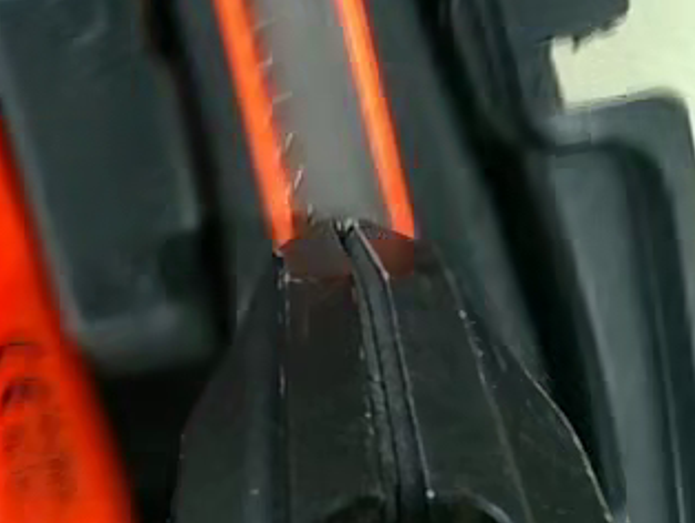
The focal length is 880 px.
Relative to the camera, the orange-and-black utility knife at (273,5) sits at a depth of 10.0 cm.
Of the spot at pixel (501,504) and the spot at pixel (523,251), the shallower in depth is the spot at pixel (501,504).
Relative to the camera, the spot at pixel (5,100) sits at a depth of 9.6 cm.
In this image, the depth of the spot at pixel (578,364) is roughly 10.3 cm.
